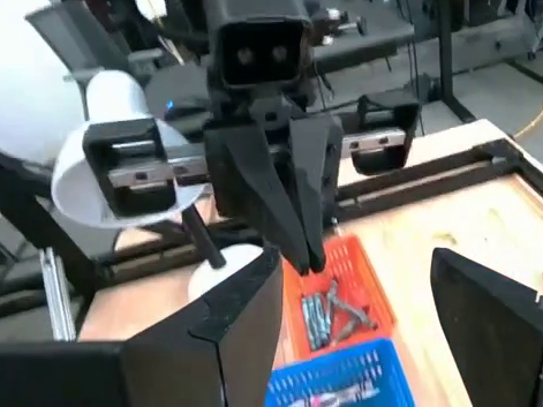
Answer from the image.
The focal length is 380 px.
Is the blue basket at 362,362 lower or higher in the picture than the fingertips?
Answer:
In the picture, the blue basket at 362,362 appears lower than the fingertips.
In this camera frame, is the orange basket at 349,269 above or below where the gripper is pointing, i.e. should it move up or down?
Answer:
To line up on the orange basket at 349,269, the camera view shows the gripper should go down.
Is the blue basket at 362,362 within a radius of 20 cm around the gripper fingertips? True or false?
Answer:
False.
